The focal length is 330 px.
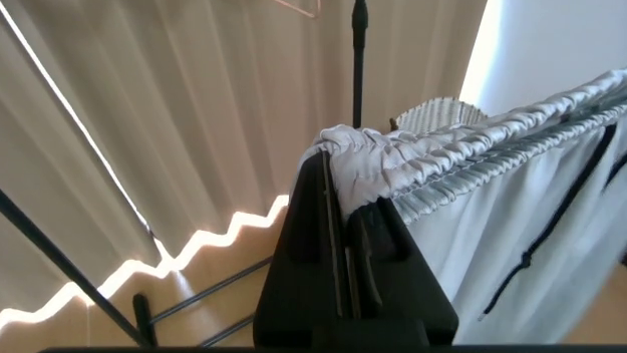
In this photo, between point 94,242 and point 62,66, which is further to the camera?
point 94,242

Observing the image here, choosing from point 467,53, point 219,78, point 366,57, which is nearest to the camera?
point 219,78

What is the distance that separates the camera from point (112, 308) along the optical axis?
2.597ft

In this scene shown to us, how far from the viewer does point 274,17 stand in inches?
34.35

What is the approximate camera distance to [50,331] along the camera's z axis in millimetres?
1019

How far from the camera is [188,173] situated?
3.346ft

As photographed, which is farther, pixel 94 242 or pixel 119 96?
pixel 94 242

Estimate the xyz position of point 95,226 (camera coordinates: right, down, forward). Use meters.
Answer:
(-0.677, 0.155, 1.001)

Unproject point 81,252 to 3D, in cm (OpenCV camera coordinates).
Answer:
(-72.1, 23.6, 99.9)

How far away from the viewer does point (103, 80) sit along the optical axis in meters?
0.773

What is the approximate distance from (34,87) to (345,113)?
2.877 ft

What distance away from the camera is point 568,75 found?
1.101 metres

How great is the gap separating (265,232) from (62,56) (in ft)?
2.719

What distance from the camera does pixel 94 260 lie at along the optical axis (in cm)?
104.3

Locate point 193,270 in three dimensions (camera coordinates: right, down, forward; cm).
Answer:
(-43.3, 33.8, 116.7)

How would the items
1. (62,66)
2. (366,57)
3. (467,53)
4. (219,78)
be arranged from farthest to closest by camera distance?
1. (467,53)
2. (366,57)
3. (219,78)
4. (62,66)

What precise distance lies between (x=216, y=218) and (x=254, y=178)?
0.678 ft

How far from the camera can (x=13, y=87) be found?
27.21 inches

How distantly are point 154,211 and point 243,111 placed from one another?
1.414ft

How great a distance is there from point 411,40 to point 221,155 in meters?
0.766

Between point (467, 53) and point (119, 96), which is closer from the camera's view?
point (119, 96)

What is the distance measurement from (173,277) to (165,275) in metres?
0.033

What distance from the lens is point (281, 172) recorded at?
123.4 cm
